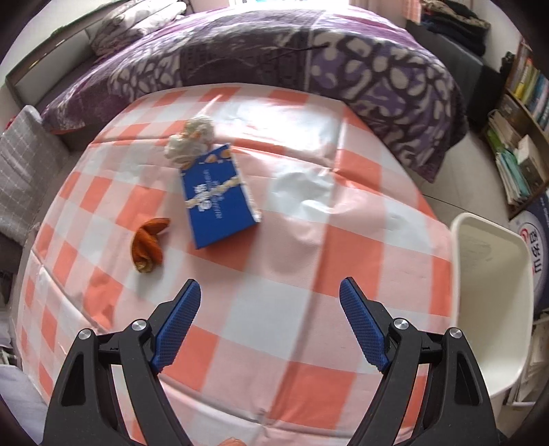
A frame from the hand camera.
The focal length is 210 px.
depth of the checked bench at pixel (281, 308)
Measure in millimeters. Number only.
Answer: 151
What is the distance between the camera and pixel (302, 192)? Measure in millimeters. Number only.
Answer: 187
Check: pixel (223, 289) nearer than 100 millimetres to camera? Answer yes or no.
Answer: no
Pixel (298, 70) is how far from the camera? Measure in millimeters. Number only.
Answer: 278
